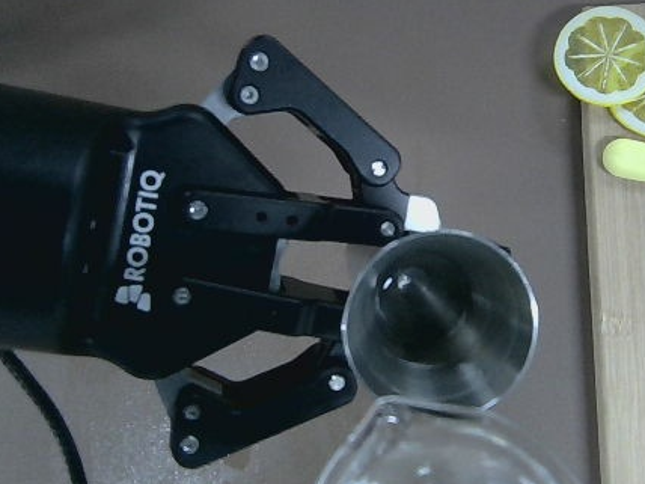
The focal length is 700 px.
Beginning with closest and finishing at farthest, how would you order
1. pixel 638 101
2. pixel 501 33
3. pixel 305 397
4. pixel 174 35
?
1. pixel 305 397
2. pixel 638 101
3. pixel 501 33
4. pixel 174 35

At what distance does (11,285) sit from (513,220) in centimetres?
29.5

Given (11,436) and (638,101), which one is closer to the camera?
(638,101)

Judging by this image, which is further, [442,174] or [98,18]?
[98,18]

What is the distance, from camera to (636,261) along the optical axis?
1.255ft

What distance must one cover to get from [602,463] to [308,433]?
0.172 metres

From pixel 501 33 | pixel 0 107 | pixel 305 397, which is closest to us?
pixel 0 107

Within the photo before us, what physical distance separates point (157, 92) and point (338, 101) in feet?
0.889

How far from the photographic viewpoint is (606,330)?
0.387 m

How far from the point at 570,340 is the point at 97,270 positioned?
29.9cm

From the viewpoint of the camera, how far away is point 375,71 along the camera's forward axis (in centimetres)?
42.1

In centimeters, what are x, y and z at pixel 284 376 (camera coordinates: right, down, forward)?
(-1.2, 4.2, 22.1)

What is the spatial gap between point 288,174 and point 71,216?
251 mm

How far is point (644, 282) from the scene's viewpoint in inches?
15.05

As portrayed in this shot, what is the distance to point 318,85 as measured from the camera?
0.199 metres

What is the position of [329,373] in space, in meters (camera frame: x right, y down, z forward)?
(0.002, 0.039, 0.212)

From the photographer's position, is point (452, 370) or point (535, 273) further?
point (535, 273)

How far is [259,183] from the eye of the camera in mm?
201

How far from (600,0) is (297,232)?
0.971ft

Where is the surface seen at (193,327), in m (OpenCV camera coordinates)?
(-0.036, 0.024, 0.204)

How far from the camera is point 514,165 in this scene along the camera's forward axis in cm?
40.8

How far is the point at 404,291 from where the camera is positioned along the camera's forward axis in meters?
0.220

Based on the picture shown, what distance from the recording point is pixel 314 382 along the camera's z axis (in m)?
0.213
